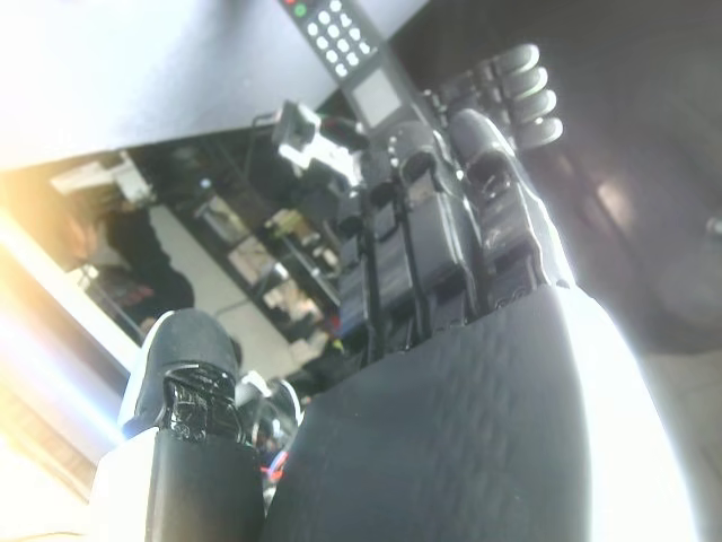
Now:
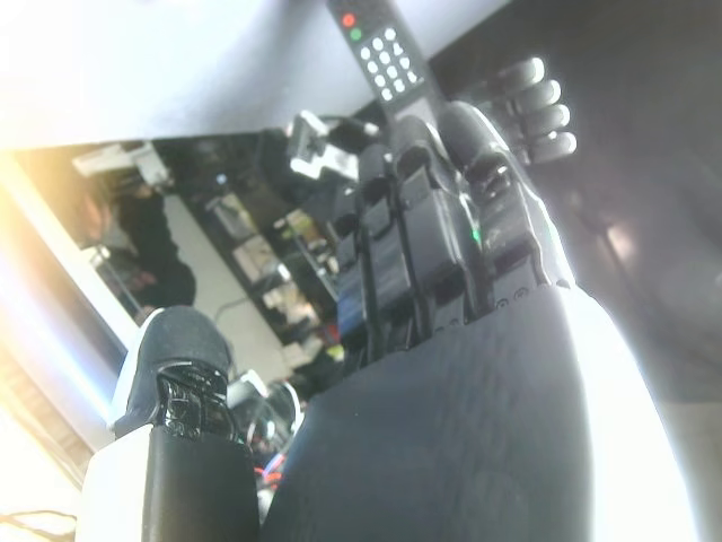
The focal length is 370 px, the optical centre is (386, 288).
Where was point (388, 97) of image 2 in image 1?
[343, 73]
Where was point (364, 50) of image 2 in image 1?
[311, 25]
